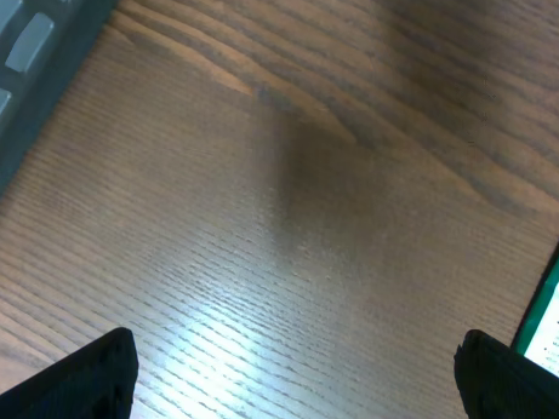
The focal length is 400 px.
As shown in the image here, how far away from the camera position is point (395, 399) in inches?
8.18

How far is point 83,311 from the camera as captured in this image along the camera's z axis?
0.221 metres

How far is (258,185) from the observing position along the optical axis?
21.6 centimetres

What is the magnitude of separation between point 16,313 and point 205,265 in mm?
111

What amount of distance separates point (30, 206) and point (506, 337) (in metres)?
0.271

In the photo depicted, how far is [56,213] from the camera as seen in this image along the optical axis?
8.81 inches

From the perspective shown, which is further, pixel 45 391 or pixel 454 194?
pixel 454 194

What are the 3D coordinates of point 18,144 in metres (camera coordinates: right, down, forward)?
(-0.138, -0.034, 0.213)

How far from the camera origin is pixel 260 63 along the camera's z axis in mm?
218

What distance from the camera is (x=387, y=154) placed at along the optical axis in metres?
0.212

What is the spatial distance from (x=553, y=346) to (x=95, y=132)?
0.272 meters

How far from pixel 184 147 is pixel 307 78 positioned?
0.077 m

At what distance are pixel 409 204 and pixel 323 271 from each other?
0.059m

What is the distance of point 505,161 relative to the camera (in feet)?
0.680

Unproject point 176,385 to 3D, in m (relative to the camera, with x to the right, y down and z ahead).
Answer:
(-0.056, 0.097, 0.216)

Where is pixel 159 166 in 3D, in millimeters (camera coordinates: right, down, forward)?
(-66, -24, 220)

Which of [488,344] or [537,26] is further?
[537,26]

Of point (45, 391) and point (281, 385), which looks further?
point (281, 385)

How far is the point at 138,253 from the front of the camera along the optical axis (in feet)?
0.721

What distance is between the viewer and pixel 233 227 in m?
0.216

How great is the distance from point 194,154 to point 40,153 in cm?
8.8
